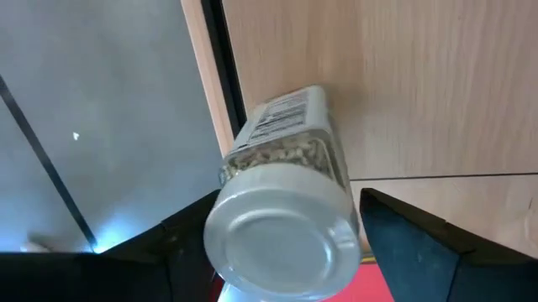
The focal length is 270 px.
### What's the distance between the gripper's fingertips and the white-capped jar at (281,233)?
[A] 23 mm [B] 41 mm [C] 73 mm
B

